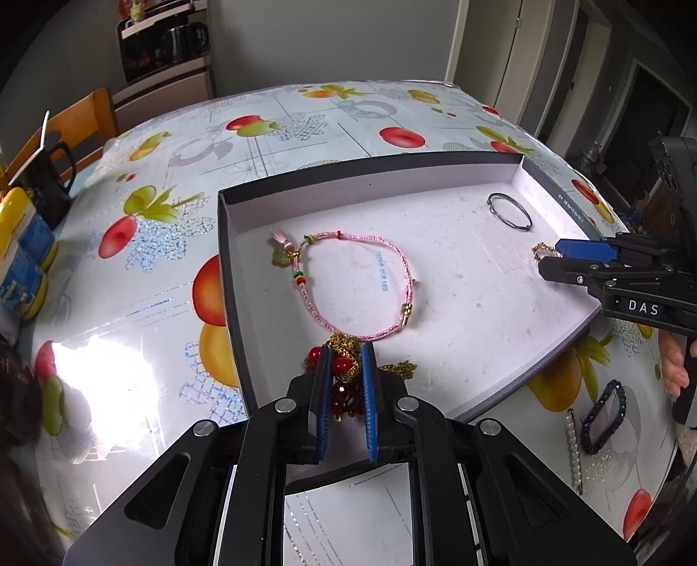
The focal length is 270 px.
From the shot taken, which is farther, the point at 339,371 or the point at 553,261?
the point at 553,261

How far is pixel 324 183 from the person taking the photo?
17.7cm

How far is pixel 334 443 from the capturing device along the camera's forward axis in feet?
0.372

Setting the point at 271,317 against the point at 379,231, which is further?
the point at 379,231

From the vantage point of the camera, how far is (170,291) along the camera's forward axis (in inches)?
6.14

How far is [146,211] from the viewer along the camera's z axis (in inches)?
7.86

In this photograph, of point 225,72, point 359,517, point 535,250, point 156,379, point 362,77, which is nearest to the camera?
point 359,517

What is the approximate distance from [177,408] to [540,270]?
25.4 cm

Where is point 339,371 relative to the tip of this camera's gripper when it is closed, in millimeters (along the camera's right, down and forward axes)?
(-4, 4, -11)

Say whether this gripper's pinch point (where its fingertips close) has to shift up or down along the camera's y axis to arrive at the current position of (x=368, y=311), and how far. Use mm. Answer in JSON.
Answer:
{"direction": "up", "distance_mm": 21}

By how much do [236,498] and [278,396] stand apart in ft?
0.278

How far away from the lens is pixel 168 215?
196 millimetres

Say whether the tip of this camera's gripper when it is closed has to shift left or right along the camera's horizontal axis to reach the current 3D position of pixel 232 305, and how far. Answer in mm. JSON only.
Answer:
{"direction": "left", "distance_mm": 53}

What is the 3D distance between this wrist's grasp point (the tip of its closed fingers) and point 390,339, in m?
0.028

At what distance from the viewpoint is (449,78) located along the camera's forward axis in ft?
3.830

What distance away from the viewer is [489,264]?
0.177 m

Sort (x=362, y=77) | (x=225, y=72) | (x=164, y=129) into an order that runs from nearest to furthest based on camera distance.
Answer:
(x=164, y=129)
(x=225, y=72)
(x=362, y=77)

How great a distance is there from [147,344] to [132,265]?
3.10 inches

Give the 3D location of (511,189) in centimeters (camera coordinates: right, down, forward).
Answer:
(17.6, -10.7, 23.7)

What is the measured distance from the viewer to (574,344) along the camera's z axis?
146 mm

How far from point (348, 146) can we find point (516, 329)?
23.7 centimetres

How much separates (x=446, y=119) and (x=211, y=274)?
0.391 metres

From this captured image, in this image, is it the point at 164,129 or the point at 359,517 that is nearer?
the point at 359,517

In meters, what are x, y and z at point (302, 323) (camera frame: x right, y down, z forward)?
(-0.026, 0.020, 0.147)

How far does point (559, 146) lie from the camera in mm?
2065

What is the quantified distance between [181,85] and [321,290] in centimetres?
94.6

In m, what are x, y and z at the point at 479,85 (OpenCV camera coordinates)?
(1.045, -1.618, 1.495)
